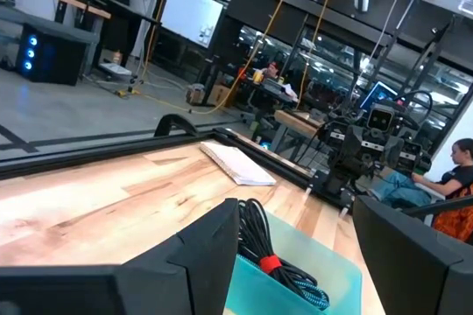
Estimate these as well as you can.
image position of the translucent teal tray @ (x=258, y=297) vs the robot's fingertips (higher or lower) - lower
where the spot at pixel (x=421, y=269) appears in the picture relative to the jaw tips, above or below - below
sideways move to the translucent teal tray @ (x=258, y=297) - left by 0.022 m
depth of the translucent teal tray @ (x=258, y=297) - 0.283 m
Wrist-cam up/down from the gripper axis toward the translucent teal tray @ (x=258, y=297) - down
